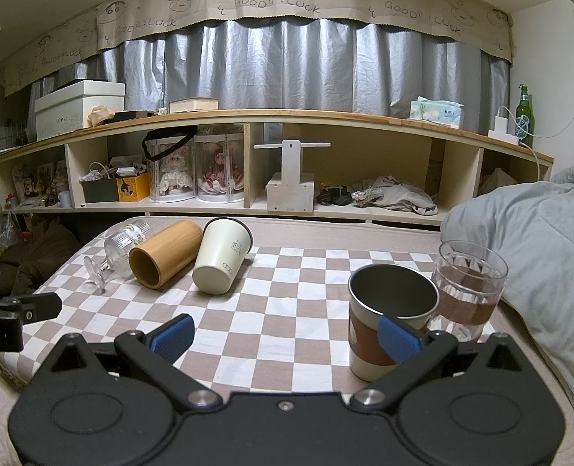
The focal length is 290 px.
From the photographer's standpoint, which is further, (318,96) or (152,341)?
(318,96)

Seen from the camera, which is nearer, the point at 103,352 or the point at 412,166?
the point at 103,352

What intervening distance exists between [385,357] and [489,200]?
59.7 centimetres

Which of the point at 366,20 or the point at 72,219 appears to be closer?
the point at 366,20

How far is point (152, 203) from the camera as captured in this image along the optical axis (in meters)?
0.877

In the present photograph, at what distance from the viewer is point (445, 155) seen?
0.929 m

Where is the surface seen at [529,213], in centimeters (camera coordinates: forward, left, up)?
(45.2, -52.4, 5.0)

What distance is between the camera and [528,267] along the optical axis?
39.0 cm

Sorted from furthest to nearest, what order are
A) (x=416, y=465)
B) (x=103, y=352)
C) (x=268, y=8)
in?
(x=268, y=8), (x=103, y=352), (x=416, y=465)

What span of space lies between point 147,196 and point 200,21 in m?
0.713

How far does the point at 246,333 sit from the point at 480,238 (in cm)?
57.6

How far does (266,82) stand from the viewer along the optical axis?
0.976 meters

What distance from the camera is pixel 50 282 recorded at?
37.8 cm

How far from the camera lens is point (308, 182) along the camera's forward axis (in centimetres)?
80.7

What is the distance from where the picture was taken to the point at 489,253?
245mm

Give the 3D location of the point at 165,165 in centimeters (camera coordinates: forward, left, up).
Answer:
(87.7, 40.4, 22.9)

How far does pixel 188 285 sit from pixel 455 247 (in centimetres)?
36.4

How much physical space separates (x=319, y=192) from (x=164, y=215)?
20.42 inches

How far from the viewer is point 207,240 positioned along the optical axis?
41.2 centimetres

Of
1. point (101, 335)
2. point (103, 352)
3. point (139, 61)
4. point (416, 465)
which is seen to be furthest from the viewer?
point (139, 61)

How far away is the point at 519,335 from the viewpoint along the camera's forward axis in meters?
0.387

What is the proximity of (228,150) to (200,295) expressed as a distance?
22.01 inches

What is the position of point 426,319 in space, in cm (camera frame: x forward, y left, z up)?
(20.2, -11.2, -6.8)
